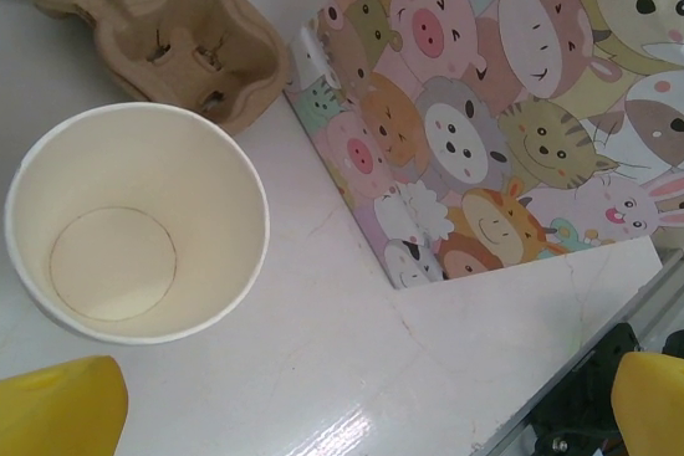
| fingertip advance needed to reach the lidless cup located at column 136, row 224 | 6.5 inches |
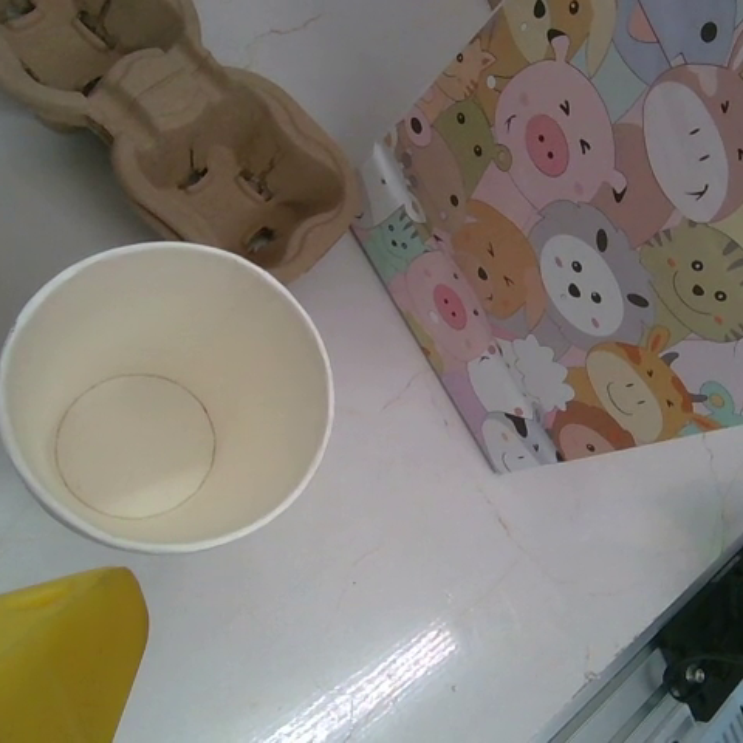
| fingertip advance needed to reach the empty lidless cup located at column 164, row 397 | 6.4 inches |
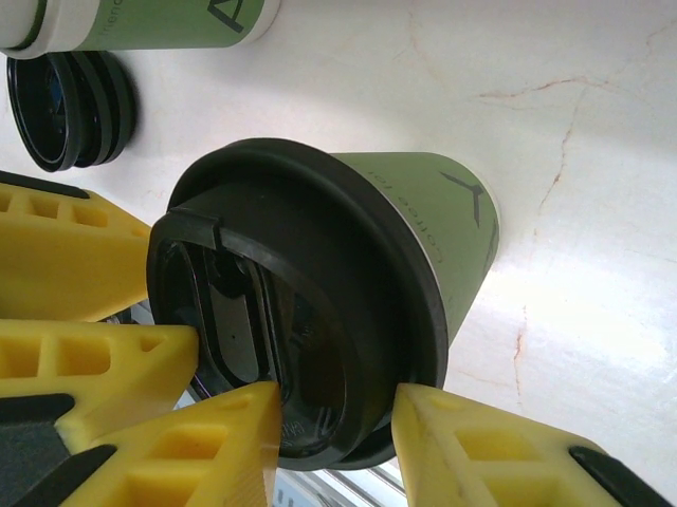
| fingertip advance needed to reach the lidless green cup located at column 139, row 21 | 4.1 inches |
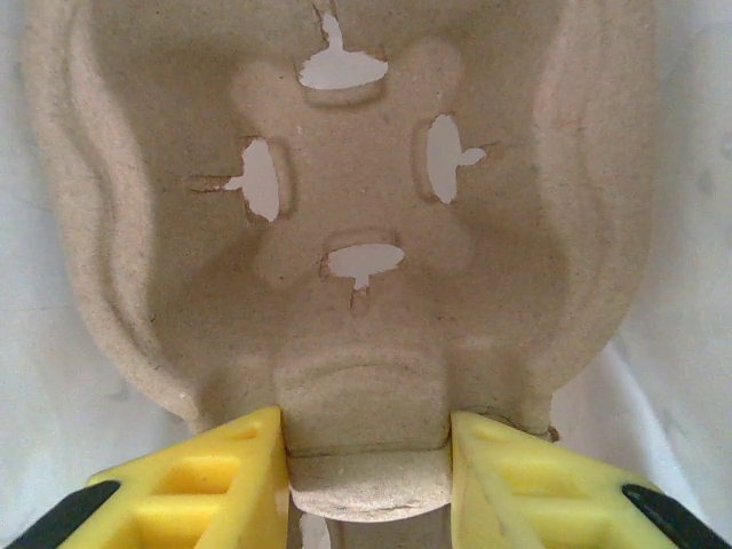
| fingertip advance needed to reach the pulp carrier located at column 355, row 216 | 1.6 inches |
